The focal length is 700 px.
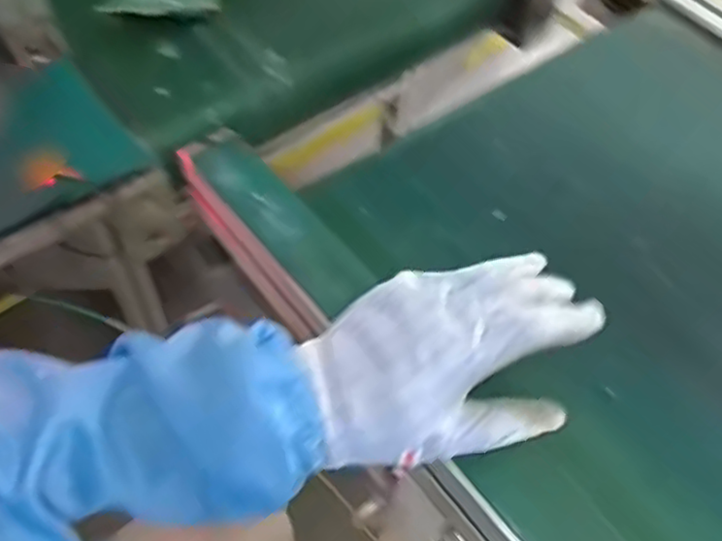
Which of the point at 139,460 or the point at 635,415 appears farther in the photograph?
the point at 635,415

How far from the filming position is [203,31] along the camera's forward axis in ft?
1.905

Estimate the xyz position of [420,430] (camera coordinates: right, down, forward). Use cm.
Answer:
(2.9, 7.9, 34.3)

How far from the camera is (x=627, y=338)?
2.039 feet

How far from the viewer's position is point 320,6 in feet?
2.999

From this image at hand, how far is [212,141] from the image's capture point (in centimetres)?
48.8

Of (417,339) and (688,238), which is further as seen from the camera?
(688,238)

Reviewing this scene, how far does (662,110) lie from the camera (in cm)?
58.2

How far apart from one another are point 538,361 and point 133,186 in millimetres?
374

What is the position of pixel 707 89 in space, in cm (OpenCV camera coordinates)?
(28.6, -14.9, 57.4)

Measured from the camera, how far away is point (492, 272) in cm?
38.6

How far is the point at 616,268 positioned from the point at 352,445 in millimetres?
360

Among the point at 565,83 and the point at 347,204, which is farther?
the point at 565,83

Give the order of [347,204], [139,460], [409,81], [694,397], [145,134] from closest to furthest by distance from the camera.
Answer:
[139,460] < [347,204] < [145,134] < [694,397] < [409,81]

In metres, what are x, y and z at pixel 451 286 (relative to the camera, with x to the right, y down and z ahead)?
(0.048, 0.008, 0.370)

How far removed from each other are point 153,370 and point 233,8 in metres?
0.594

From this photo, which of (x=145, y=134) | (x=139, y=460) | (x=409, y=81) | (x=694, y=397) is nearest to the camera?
(x=139, y=460)

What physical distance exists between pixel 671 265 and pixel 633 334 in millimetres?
70

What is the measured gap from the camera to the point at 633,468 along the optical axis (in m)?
0.619

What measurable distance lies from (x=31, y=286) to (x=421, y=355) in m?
0.564

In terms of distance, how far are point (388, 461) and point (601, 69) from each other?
385 millimetres

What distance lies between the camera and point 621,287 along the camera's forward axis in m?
0.613

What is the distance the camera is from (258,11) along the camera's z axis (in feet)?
2.785
